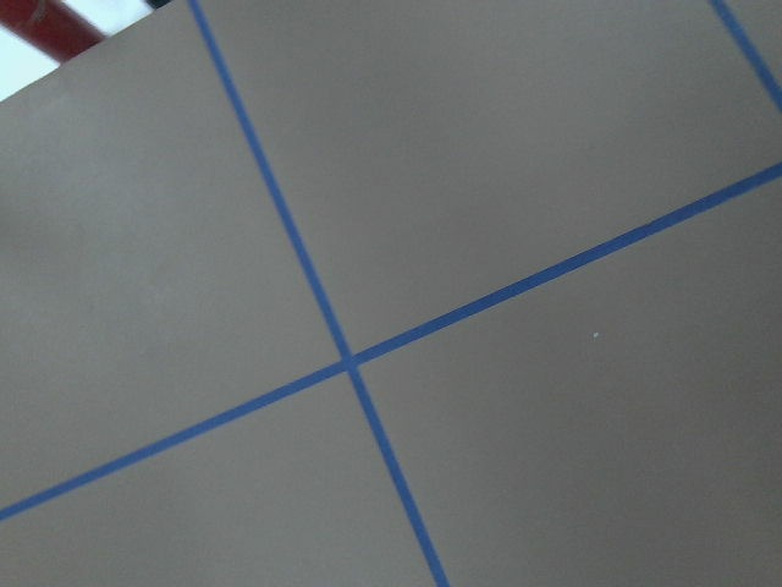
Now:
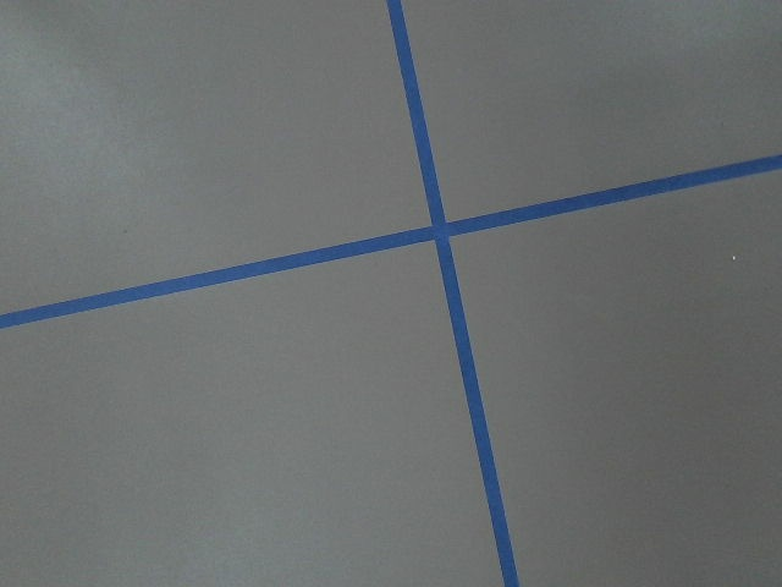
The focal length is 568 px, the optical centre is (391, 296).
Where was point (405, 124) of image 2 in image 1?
[306, 282]
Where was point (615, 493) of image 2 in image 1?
[539, 559]
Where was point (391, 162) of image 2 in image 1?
[302, 314]
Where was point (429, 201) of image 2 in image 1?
[337, 340]
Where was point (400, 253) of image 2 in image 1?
[322, 387]
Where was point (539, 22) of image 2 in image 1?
[393, 179]
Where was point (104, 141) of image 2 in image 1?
[89, 344]
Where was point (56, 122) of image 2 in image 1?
[53, 337]
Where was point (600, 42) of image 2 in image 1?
[444, 183]
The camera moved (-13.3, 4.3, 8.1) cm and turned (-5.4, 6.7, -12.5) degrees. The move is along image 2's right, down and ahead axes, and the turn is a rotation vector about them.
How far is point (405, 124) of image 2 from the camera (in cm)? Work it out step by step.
Match in image 1: (306, 282)
Lens distortion: small
Corrected for the turn = (306, 282) rotated by (5.4, -6.7, 12.5) degrees = (247, 201)
Disparity in x = 247 - 405 = -158 px
Pixels from centre = 247 - 391 = -144 px
Depth = (focal length × move right - pixels from centre × move ahead) / disparity = (568 × (-13.3) - (-144) × 8.1) / (-158) = (-7554.4 - (-1166.4)) / (-158) = -6388 / (-158) = 40.4 cm
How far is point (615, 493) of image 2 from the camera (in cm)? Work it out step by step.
Match in image 1: (539, 559)
Lens distortion: small
Corrected for the turn = (539, 559) rotated by (5.4, -6.7, 12.5) degrees = (415, 510)
Disparity in x = 415 - 615 = -200 px
Pixels from centre = 415 - 391 = 24 px
Depth = (focal length × move right - pixels from centre × move ahead) / disparity = (568 × (-13.3) - 24 × 8.1) / (-200) = (-7554.4 - 194.4) / (-200) = -7748.8 / (-200) = 38.7 cm
